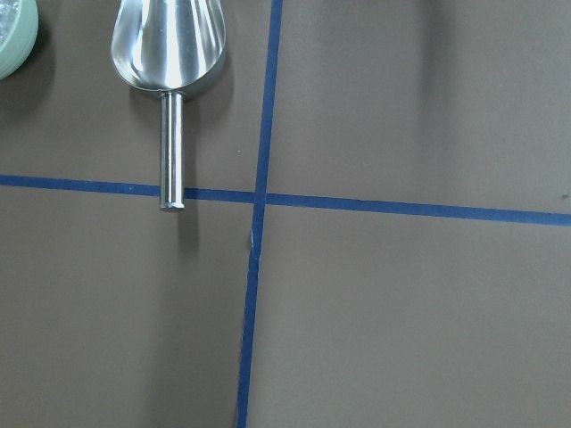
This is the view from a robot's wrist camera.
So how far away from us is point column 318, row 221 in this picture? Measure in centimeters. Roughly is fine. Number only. 36
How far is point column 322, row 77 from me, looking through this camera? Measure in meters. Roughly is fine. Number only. 0.37
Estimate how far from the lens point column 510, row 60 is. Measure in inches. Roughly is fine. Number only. 14
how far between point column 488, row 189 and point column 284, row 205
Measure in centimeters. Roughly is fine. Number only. 18
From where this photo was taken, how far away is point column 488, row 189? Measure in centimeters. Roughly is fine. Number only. 36
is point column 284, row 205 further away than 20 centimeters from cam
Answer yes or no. Yes
